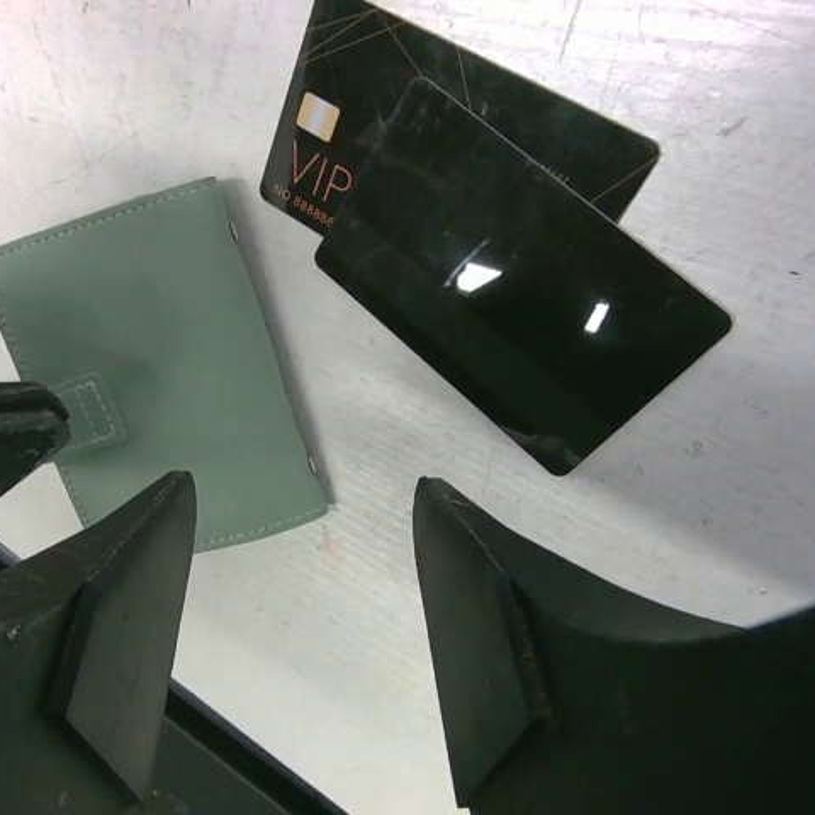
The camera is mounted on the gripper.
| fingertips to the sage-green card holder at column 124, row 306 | 8.1 centimeters |
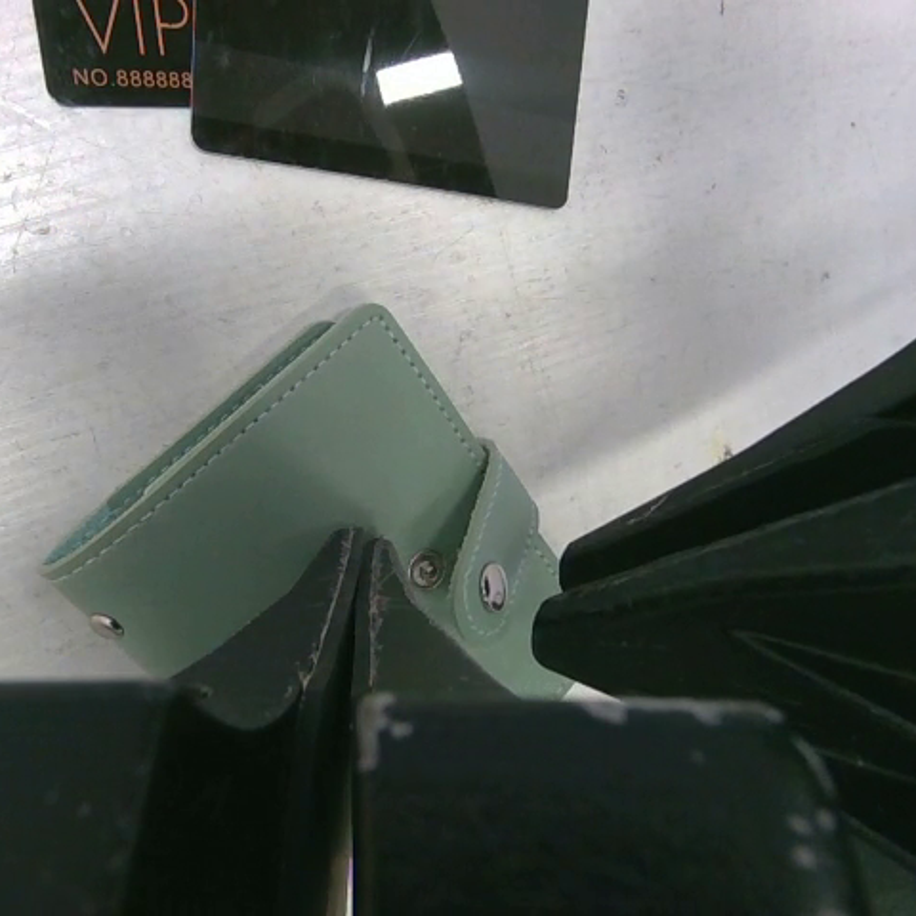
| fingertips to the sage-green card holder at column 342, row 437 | 2.3 centimeters |
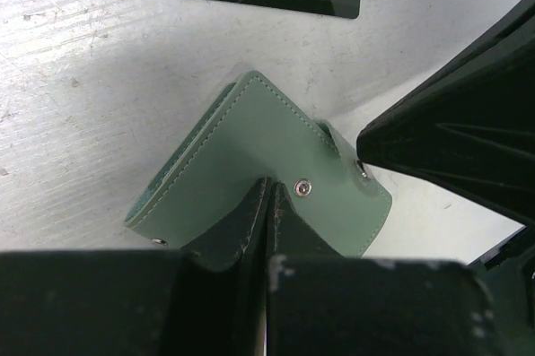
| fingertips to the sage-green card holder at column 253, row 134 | 2.4 centimeters |
